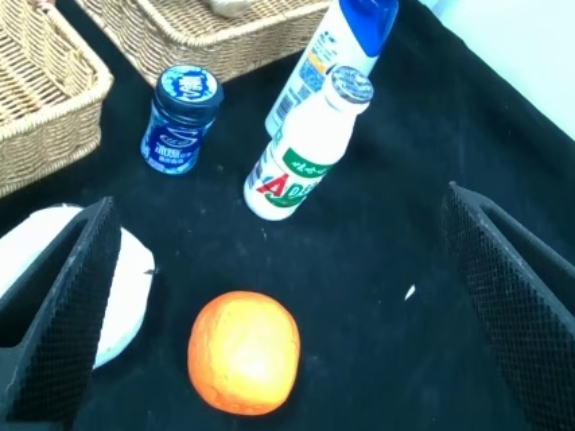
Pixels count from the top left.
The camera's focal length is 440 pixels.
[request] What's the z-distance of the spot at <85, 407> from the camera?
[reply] 250 mm.
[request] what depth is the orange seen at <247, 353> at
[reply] 247 mm.
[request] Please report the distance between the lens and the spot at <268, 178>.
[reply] 348 mm.
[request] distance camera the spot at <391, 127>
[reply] 536 mm.
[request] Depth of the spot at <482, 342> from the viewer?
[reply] 420 mm.
